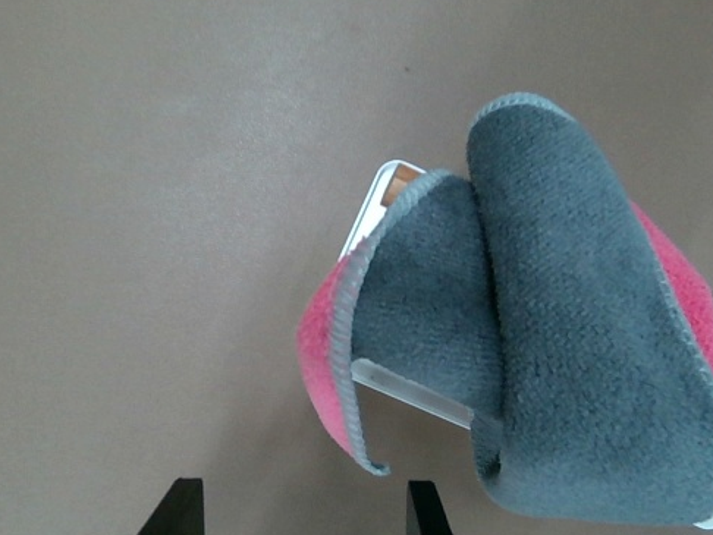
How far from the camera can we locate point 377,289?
14.7 centimetres

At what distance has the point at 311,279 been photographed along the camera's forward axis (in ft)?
0.907

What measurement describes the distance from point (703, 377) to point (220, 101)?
226mm

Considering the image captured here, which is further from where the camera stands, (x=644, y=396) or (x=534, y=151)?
(x=534, y=151)

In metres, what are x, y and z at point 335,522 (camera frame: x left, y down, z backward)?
(0.011, 0.127, -0.276)

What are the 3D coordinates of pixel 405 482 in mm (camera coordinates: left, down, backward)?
(-24, 108, -280)

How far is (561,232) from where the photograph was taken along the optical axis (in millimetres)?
156

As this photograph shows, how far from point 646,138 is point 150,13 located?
25.2cm

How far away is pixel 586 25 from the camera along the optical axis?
0.957 feet

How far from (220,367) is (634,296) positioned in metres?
0.186

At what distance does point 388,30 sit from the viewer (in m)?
0.281

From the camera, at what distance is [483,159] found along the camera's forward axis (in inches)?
6.73

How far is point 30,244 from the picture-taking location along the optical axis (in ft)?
0.861

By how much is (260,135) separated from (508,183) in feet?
0.488

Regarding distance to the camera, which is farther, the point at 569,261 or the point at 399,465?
the point at 399,465

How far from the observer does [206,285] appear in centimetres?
27.1

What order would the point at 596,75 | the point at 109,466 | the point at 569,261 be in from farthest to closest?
the point at 596,75
the point at 109,466
the point at 569,261

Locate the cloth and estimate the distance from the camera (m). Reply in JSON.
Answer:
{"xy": [572, 343], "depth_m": 0.143}
